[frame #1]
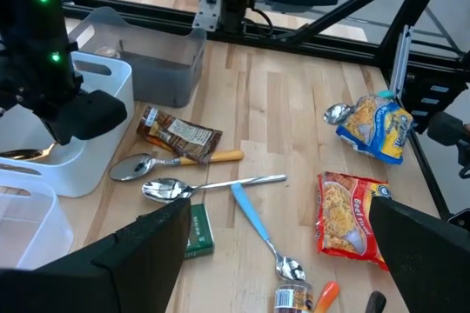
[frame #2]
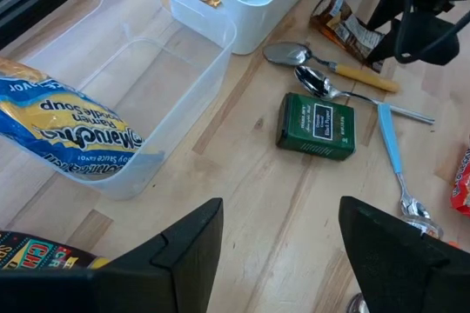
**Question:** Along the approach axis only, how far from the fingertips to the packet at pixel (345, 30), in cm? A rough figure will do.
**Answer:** about 34 centimeters

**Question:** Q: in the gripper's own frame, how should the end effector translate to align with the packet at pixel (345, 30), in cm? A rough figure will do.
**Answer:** 11 centimeters to the right, 9 centimeters up

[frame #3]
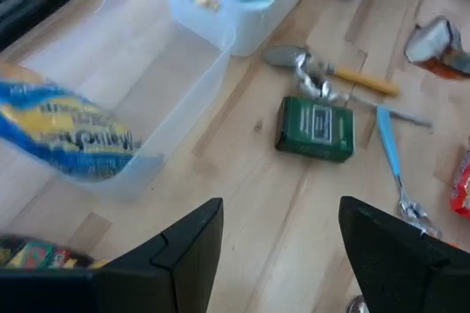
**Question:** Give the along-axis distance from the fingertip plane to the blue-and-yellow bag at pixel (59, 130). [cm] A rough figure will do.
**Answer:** about 8 centimeters

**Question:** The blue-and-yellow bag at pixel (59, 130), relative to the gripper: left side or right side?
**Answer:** left

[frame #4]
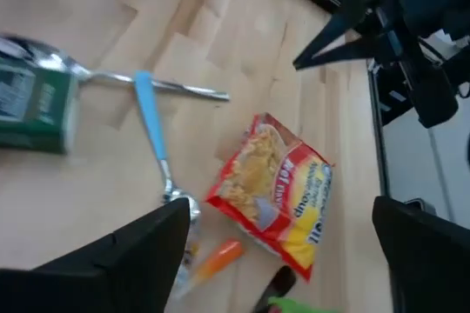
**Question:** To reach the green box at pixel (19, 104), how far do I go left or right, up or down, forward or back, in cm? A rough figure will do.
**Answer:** 17 centimeters to the left, 3 centimeters up, 9 centimeters forward

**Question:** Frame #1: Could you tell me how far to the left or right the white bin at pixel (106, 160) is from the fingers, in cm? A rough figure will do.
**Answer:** 22 centimeters to the left

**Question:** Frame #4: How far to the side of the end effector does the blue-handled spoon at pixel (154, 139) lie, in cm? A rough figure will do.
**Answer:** 10 centimeters to the left

